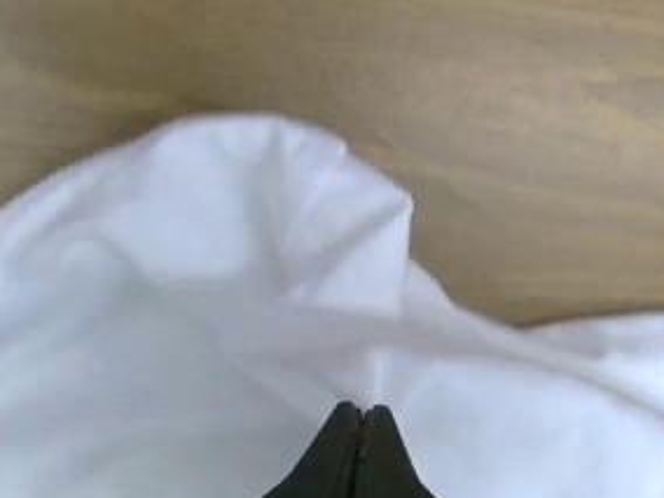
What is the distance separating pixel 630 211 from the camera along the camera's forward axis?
0.822 ft

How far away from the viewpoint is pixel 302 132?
0.709 feet

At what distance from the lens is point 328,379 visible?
226 mm

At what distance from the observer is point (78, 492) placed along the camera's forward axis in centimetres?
22.3

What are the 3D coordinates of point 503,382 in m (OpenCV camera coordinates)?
(0.045, 0.035, 0.234)

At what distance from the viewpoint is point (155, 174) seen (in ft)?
0.689

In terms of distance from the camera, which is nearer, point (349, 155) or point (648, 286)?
point (349, 155)

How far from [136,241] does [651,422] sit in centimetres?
14.4

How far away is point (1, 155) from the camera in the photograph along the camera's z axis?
21.3 centimetres

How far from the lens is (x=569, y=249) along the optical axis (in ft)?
0.816

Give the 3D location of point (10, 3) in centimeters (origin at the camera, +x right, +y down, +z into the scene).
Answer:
(-6.9, -5.3, 20.7)

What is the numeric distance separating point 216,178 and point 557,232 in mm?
94

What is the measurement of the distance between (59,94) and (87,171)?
20mm

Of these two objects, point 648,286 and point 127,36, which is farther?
point 648,286

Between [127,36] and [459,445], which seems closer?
[127,36]

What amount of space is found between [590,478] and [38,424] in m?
0.144

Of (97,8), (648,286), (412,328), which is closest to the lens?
(97,8)

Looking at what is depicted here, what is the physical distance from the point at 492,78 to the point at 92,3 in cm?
9.7

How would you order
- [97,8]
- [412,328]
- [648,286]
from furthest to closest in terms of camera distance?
[648,286] > [412,328] > [97,8]

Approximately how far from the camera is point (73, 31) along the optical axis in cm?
21.1

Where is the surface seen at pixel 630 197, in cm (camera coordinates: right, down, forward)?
(8.3, -1.4, 25.0)

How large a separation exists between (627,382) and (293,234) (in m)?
0.107

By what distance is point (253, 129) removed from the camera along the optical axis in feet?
0.696
